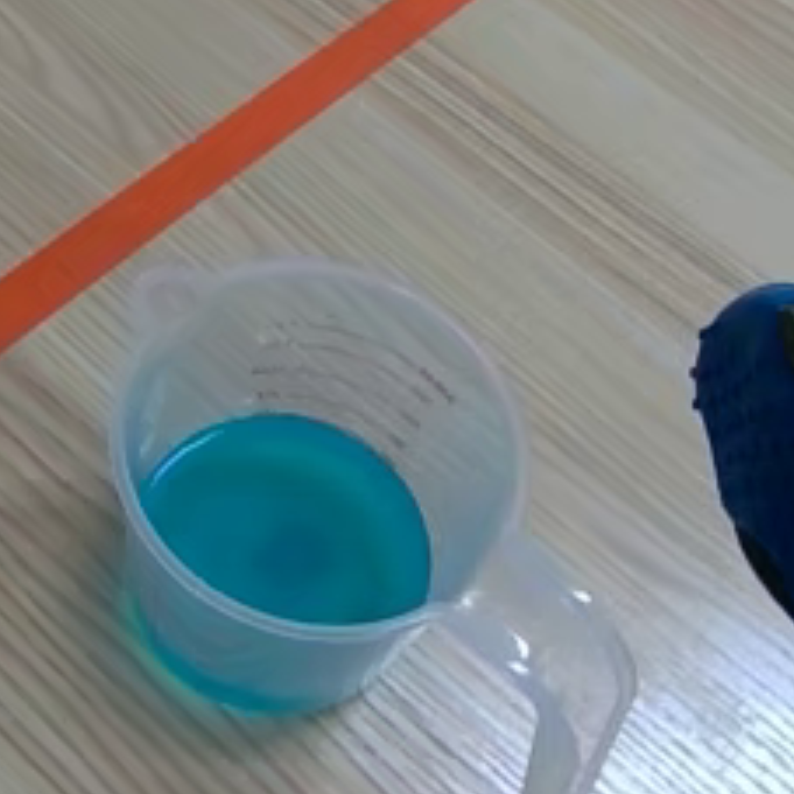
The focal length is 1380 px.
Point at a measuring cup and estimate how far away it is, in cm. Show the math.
Pixel: (288, 337)
Opposite edges: (282, 711), (462, 332)
Apparent size = sqrt((462 - 282)^2 + (711 - 332)^2) = 420 px
Actual size ≈ 9.9 cm
Distance = focal length * actual size / apparent size = 1380 * 9.9 / 420 = 32.5 cm
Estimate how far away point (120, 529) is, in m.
0.367
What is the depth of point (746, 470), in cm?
10.5
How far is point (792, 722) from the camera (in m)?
0.361
